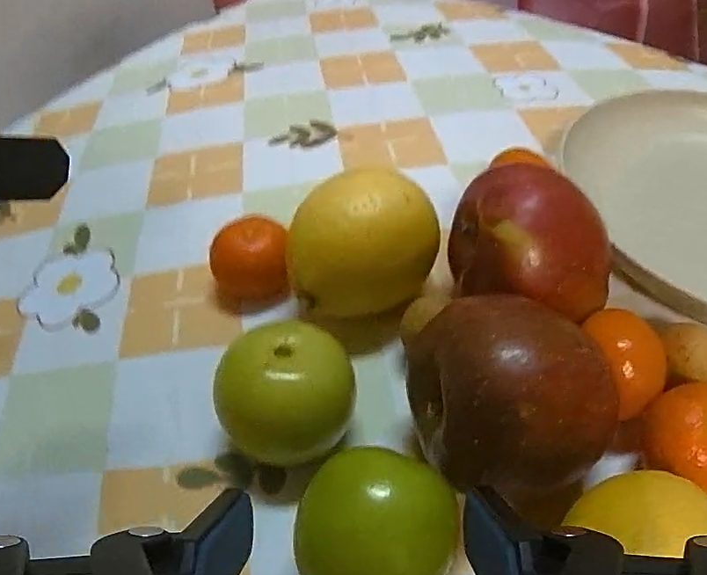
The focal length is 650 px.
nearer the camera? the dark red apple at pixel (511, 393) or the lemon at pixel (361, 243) the dark red apple
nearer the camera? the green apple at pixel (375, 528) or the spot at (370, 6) the green apple at pixel (375, 528)
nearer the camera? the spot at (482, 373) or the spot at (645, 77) the spot at (482, 373)
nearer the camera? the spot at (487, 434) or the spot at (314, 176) the spot at (487, 434)
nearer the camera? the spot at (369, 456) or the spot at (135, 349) the spot at (369, 456)
